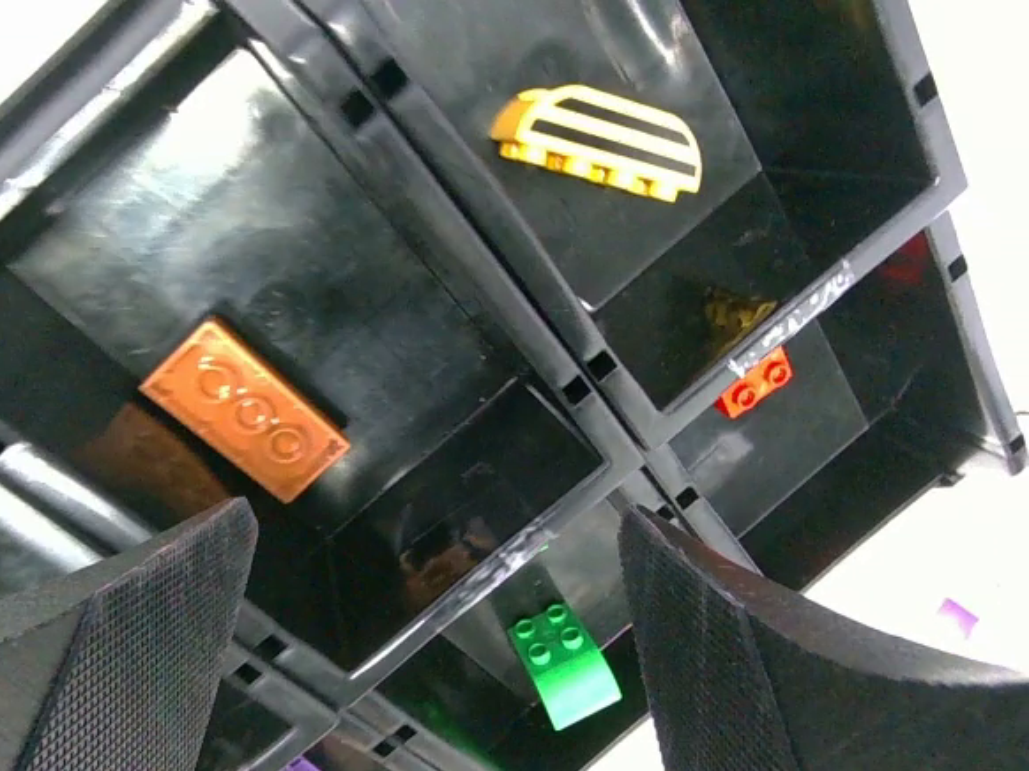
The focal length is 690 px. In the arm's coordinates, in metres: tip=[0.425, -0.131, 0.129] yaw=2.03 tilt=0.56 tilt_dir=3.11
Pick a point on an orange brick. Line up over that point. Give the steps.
Orange brick: pixel (243, 411)
Where the gripper would land: (359, 364)
Gap right in the picture ≈ -0.041 m
Gap up in the picture ≈ -0.009 m
Picture right, in the arm's axes = (cos(yaw), sin(yaw)) = (cos(2.03), sin(2.03)) = (-0.443, 0.896)
Picture up, in the arm's axes = (-sin(yaw), cos(yaw)) = (-0.896, -0.443)
Move = gap right × picture right + gap up × picture up = -0.041 × (-0.443, 0.896) + (-0.009) × (-0.896, -0.443) = (0.026, -0.033) m
Target = tip + move = (0.425, -0.131) + (0.026, -0.033) = (0.451, -0.164) m
Length of the move = √(0.026² + (-0.033)²) = 0.042 m
Lined up already (within 0.02 m)? 0.042 ≥ 0.02, so no
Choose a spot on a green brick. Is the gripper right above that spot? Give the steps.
Green brick: pixel (564, 664)
Where the gripper would land: (359, 364)
Gap right in the picture ≈ 0.078 m
Gap up in the picture ≈ -0.133 m
Picture right, in the arm's axes = (cos(yaw), sin(yaw)) = (cos(2.03), sin(2.03)) = (-0.443, 0.896)
Picture up, in the arm's axes = (-sin(yaw), cos(yaw)) = (-0.896, -0.443)
Move = gap right × picture right + gap up × picture up = 0.078 × (-0.443, 0.896) + (-0.133) × (-0.896, -0.443) = (0.085, 0.129) m
Target = tip + move = (0.425, -0.131) + (0.085, 0.129) = (0.510, -0.002) m
Length of the move = √(0.085² + 0.129²) = 0.154 m
Lined up (within 0.02 m)? 0.154 ≥ 0.02, so no
